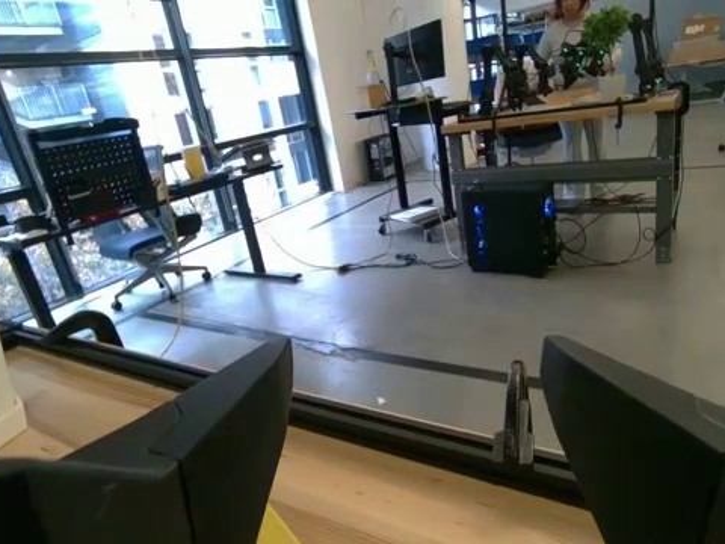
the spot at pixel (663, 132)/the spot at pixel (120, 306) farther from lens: the spot at pixel (120, 306)
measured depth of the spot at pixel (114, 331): 0.66m
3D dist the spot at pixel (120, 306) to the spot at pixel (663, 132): 3.20m
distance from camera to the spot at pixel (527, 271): 2.52m
